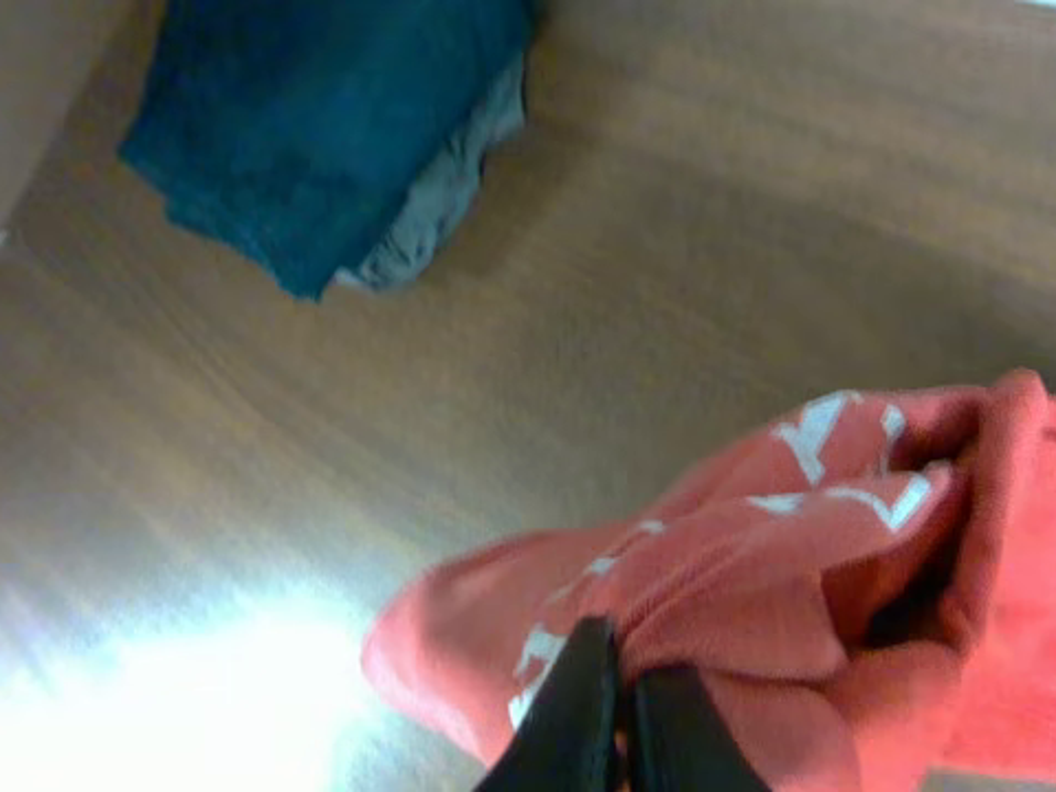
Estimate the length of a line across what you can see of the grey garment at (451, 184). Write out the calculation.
Physical span ≈ 15.9 cm
Opposite edges: (368, 287), (522, 98)
Apparent span = √((522 - 368)² + (287 - 98)²) = 244 px
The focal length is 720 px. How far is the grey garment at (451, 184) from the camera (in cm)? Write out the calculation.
Distance = focal length · physical span / apparent span = 720 · 15.9 / 244 = 46.9 cm
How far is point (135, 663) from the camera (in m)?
0.472
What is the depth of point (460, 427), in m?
0.432
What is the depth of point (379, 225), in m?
0.416
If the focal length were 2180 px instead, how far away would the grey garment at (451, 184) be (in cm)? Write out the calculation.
Distance = focal length · physical span / apparent span = 2180 · 15.9 / 244 = 142.1 cm
